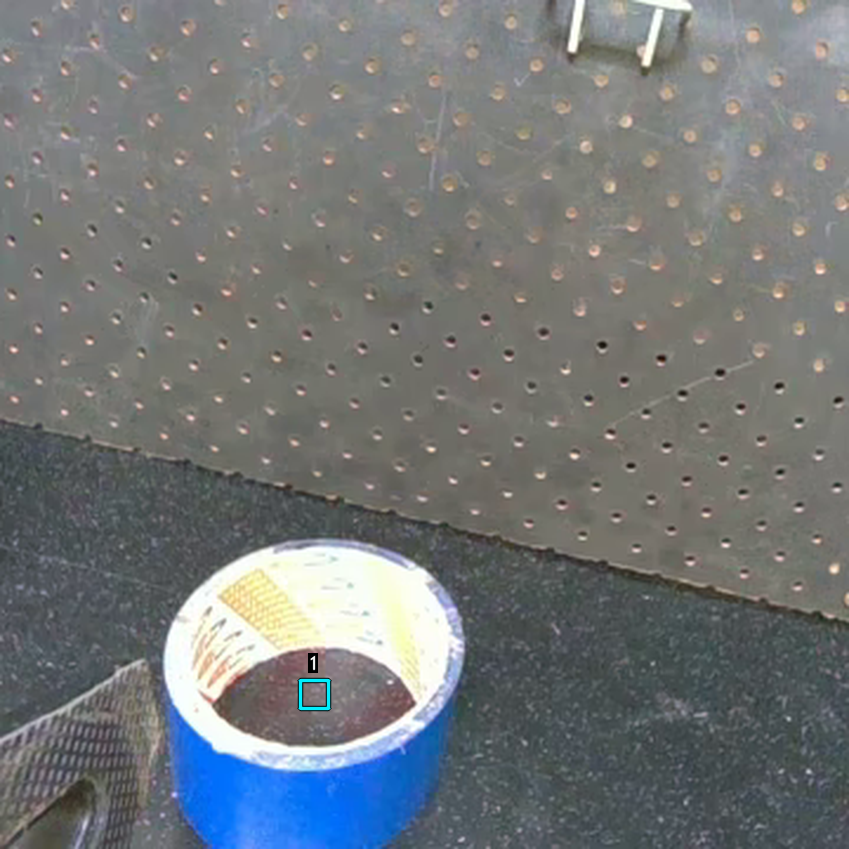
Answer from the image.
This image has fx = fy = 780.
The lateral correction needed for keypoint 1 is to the left.
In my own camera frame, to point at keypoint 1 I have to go down.
